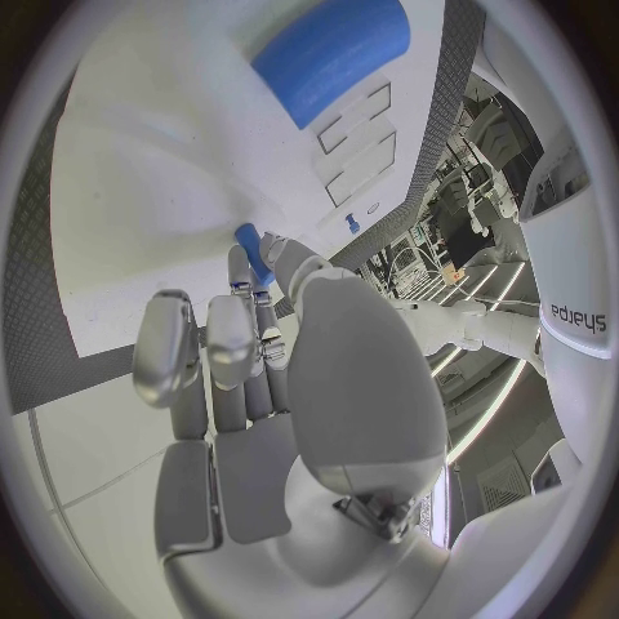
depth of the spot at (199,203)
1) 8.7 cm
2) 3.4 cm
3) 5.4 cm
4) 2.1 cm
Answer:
1)
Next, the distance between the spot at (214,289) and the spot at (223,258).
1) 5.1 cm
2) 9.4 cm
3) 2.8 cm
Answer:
1)
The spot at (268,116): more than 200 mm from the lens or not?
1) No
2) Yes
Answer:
1)
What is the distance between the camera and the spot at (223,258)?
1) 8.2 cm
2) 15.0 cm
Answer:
2)
